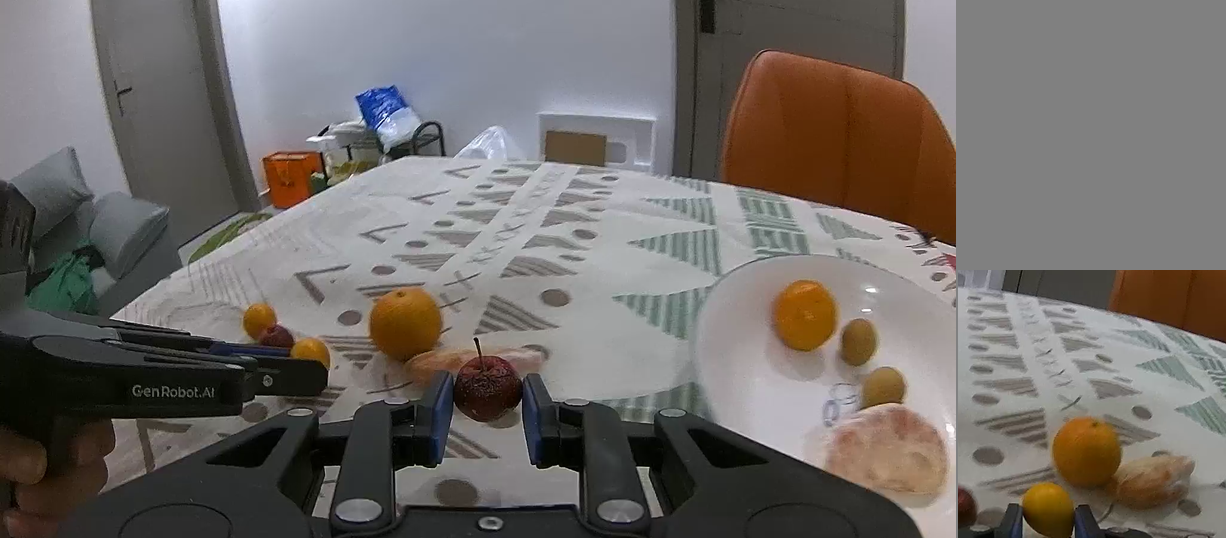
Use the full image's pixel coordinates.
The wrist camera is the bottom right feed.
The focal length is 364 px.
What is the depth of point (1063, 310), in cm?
45.8
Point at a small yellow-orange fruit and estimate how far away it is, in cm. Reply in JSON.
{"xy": [1048, 510], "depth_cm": 14.4}
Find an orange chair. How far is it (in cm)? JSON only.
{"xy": [1191, 287], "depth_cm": 77.2}
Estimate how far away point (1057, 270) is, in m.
1.578
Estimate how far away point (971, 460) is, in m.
0.210
